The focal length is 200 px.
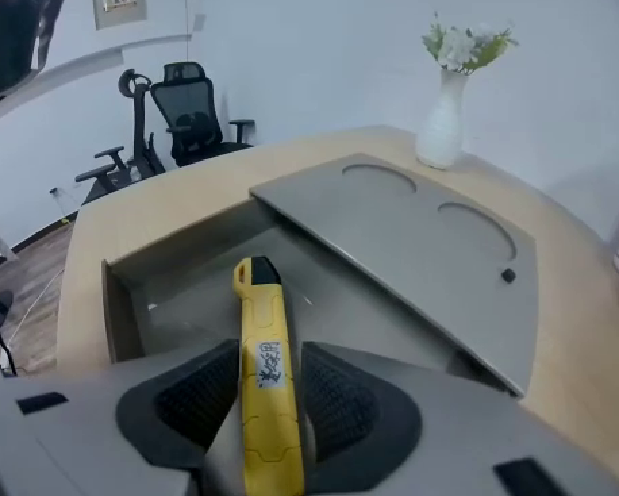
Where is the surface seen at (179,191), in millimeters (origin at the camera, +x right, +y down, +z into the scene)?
(-202, -90, 272)

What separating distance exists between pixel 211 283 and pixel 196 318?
3.4cm

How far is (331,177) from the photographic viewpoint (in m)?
0.21

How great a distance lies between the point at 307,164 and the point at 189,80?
5.235 ft

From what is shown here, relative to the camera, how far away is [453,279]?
126 mm

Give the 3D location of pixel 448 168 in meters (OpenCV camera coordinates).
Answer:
(0.322, -0.178, 0.419)

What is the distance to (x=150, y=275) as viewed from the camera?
14.9cm

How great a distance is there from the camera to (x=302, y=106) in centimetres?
99.0

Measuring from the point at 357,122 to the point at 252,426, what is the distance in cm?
102.2

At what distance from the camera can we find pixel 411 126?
0.69 metres

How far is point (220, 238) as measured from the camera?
181mm

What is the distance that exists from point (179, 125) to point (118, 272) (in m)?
1.64

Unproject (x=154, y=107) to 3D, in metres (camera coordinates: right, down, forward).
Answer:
(-1.373, -1.317, 1.307)

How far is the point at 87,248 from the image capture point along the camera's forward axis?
0.545 feet

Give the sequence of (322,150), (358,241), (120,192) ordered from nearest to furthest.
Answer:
1. (358,241)
2. (120,192)
3. (322,150)

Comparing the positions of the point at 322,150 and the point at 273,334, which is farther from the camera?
the point at 322,150

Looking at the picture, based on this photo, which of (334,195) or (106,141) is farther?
(106,141)

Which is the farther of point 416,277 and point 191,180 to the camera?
point 191,180

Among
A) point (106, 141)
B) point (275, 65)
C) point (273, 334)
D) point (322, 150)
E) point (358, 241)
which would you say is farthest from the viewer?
point (106, 141)

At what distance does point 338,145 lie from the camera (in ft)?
1.58

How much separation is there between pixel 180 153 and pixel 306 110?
0.97 metres

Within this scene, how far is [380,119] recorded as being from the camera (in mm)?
755

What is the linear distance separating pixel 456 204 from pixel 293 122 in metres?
1.16
